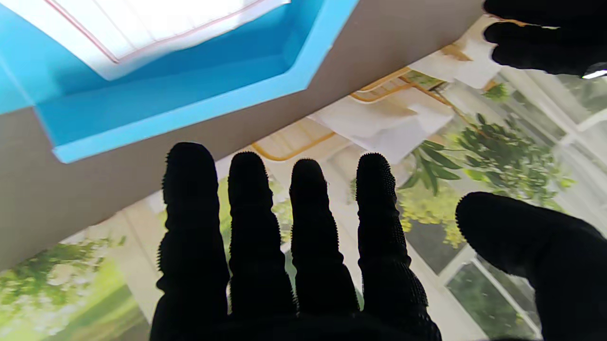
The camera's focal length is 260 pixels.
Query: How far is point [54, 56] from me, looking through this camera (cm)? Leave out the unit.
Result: 16.8
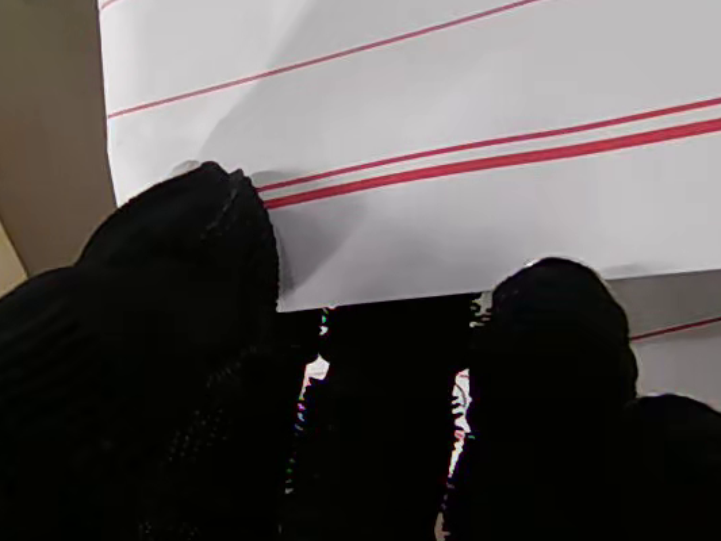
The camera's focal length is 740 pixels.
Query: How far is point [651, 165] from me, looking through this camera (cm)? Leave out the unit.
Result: 11.8
